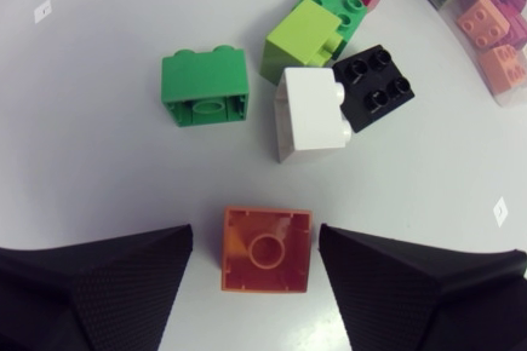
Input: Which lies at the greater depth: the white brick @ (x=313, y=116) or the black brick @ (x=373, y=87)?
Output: the black brick
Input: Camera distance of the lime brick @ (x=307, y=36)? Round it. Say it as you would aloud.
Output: four inches
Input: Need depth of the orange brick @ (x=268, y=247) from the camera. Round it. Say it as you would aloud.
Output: four inches
